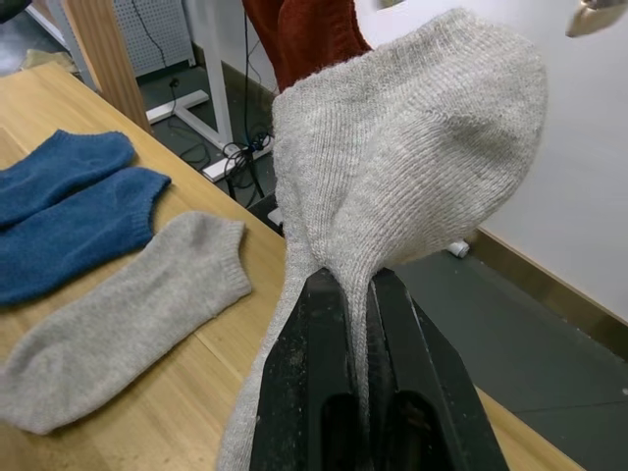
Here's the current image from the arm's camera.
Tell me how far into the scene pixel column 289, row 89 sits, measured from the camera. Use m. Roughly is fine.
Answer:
Around 0.12 metres
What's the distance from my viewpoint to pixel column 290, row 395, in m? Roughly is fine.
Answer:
Around 0.06 metres
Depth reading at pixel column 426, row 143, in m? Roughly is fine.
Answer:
Around 0.09 metres
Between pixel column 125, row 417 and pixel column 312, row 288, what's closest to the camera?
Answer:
Pixel column 312, row 288
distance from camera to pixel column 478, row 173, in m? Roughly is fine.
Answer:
Around 0.10 metres
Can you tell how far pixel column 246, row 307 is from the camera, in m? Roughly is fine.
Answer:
Around 0.28 metres
